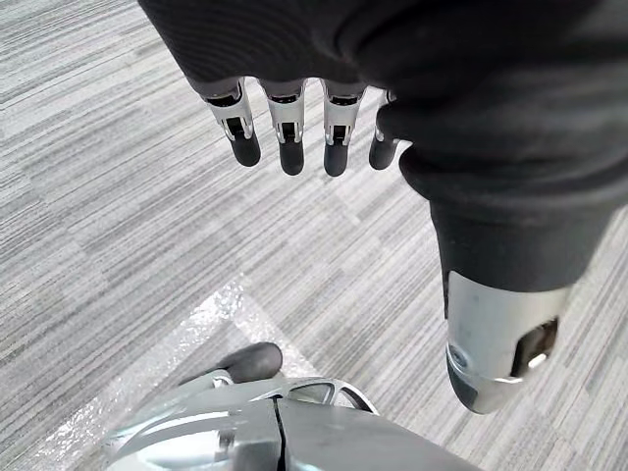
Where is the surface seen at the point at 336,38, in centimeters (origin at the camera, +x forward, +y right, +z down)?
(6.4, 0.3, -4.4)

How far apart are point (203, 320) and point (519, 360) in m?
0.52

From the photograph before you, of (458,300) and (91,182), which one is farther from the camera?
(91,182)

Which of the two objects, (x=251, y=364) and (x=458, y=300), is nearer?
(x=458, y=300)

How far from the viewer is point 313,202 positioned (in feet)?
2.05

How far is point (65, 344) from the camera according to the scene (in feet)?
1.56

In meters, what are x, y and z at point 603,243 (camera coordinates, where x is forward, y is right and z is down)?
(0.756, 0.715, -0.002)

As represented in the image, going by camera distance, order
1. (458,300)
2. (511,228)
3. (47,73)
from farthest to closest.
1. (47,73)
2. (458,300)
3. (511,228)

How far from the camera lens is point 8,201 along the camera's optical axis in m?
0.51

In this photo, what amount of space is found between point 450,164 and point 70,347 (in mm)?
625

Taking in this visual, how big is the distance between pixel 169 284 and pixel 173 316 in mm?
57

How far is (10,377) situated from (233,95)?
0.61 metres

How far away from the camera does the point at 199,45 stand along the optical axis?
7.8 centimetres

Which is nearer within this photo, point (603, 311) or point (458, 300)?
point (458, 300)

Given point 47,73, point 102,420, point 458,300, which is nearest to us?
point 458,300

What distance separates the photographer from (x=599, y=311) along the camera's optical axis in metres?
0.70

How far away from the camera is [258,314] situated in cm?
54.6

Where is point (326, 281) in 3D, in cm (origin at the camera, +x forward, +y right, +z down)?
(58.8, 0.7, 7.3)

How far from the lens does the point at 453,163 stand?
6.3 cm

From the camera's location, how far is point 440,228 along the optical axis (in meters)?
0.08

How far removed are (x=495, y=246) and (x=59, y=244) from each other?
2.162ft

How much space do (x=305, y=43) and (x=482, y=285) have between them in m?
0.07

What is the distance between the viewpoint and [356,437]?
0.301ft
